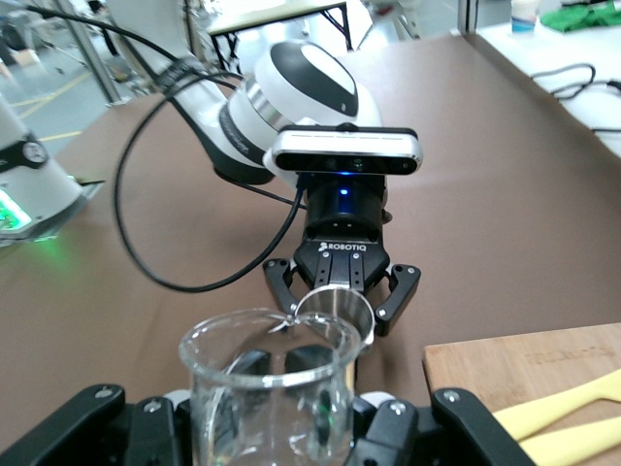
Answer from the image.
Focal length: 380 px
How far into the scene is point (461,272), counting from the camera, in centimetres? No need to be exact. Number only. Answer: 43
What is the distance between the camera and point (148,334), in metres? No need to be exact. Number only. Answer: 0.46
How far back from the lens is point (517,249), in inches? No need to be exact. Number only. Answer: 17
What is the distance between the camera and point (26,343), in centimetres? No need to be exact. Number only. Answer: 49
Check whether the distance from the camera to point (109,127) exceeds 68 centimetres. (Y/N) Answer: Y
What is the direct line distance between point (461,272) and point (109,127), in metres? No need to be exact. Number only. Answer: 1.07
